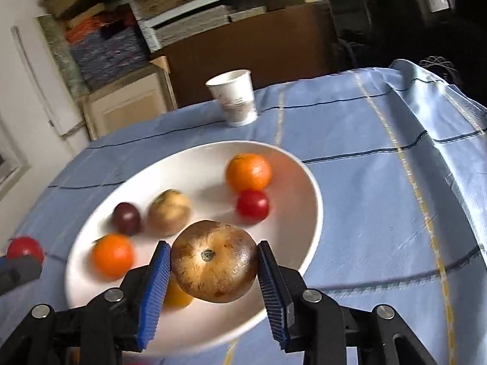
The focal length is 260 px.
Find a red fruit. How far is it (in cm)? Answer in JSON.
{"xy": [252, 206], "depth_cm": 21.9}
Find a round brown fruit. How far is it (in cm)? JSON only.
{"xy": [213, 256], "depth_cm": 11.6}
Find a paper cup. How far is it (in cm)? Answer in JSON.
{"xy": [232, 89], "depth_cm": 38.4}
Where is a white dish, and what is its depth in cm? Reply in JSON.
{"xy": [291, 229], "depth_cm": 20.2}
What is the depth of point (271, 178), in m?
0.260
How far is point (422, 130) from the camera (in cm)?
22.2
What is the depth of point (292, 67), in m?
1.082
